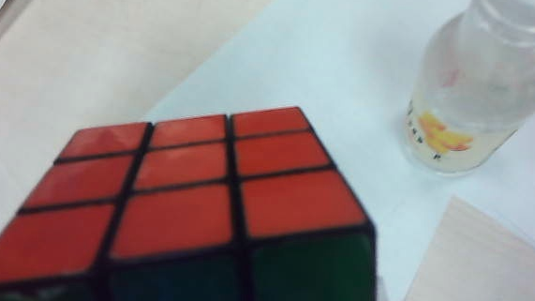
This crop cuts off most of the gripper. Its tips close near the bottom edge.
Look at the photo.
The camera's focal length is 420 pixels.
| the bottle near 482,82 sideways correction (centimeters; count right as positive) | +11.2 |
| the bottle near 482,82 axial distance ahead of gripper (centimeters) | 11.9 |
| wrist image vertical delta from the gripper axis to the cube near 209,234 (centimeters; count up as positive) | +3.3 |
